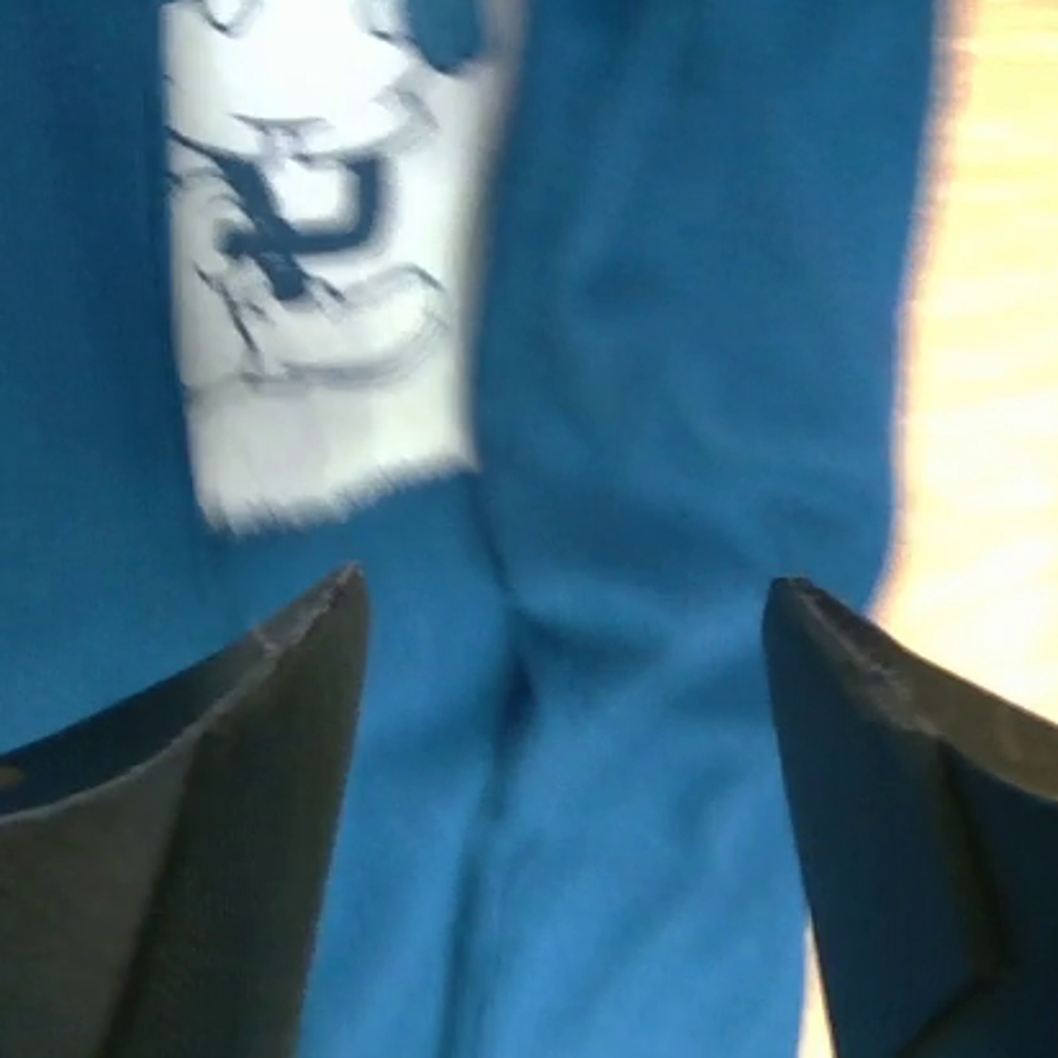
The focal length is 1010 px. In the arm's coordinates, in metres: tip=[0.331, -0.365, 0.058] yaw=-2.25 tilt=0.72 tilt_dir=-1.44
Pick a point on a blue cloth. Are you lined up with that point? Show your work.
Blue cloth: at (561, 902)
Going straight down, the gripper lands at: (476, 515)
Error right in the image: about 0.018 m
Error up in the image: about -0.102 m
Image right, in the arm's axes = (cos(yaw), sin(yaw)) = (cos(-2.25), sin(-2.25)) = (-0.628, -0.778)
Image up, in the arm's axes = (-sin(yaw), cos(yaw)) = (0.778, -0.628)
Move = error right * image right + error up * image up = 0.018 * (-0.628, -0.778) + (-0.102) * (0.778, -0.628) = (-0.091, 0.050) m
Target = tip + move = (0.331, -0.365) + (-0.091, 0.050) = (0.240, -0.315) m
Length of the move = sqrt((-0.091)^2 + 0.050^2) = 0.104 m
Lined up (within 0.02 m)? 0.104 >= 0.02, so no
